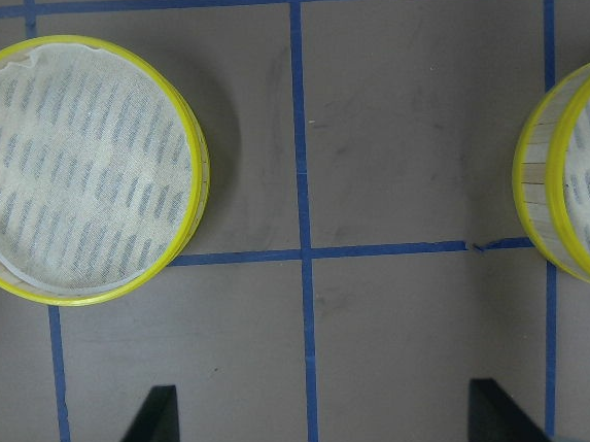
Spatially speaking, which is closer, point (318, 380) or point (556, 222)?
point (556, 222)

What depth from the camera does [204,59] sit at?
0.43m

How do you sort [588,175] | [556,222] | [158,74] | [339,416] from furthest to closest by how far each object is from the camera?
[339,416], [588,175], [556,222], [158,74]

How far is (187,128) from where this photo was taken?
37.8 cm

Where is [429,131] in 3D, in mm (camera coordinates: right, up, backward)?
(127, 84, -448)

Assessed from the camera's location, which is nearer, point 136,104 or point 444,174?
point 136,104

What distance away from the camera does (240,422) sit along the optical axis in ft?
1.54

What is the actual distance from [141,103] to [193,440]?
32.6 centimetres

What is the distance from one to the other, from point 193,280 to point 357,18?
0.29 meters

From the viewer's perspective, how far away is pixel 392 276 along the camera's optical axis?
0.46 m

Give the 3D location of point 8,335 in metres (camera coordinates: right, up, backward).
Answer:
(-0.275, -0.110, -0.454)

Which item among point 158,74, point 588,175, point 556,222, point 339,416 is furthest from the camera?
point 339,416

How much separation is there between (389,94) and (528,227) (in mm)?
180

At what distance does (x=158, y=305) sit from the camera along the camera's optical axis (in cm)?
45.6

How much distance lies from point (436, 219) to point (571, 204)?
0.12 meters

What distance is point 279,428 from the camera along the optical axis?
0.47 meters

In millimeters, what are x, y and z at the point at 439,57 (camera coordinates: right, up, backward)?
(134, 152, -441)

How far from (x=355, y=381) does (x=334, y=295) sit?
0.293ft

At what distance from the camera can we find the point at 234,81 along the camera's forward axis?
43.7 centimetres

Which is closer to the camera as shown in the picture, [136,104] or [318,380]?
[136,104]

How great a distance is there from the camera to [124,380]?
18.21 inches

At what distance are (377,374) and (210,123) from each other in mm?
291

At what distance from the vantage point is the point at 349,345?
46.6 cm
